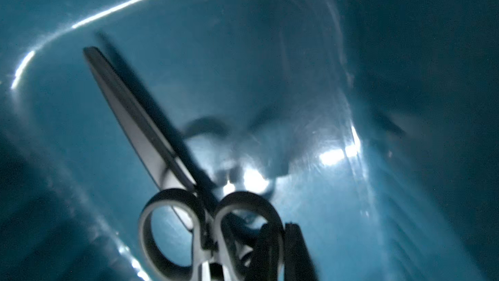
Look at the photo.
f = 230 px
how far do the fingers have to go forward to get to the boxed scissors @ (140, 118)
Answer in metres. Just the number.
0.018
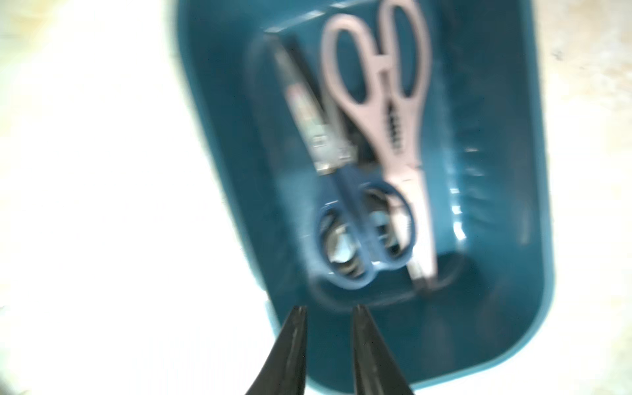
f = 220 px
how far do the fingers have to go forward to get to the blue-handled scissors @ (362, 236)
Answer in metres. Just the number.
0.063
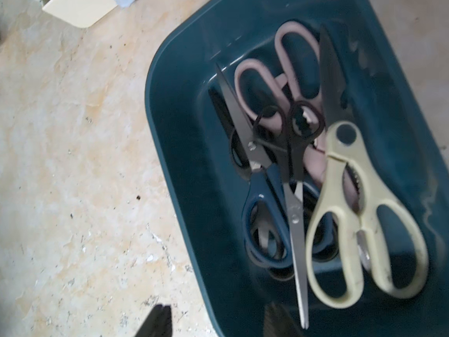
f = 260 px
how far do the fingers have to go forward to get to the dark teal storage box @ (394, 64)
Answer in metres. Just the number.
0.088
